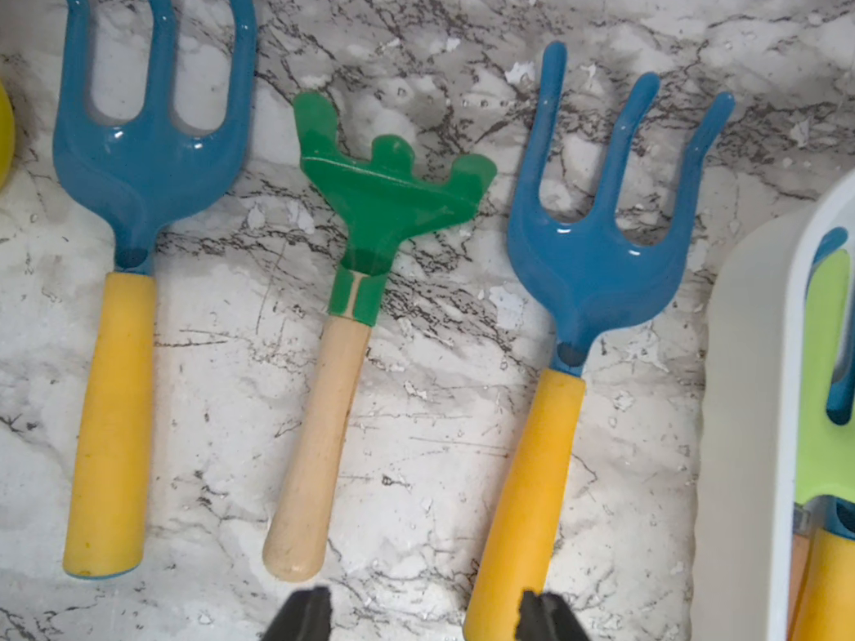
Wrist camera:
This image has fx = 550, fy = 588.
(1) Looking at this frame, how far are the fingertips from the blue fork near (145, 173) (cm)? Leave out the unit.
Solution: 18
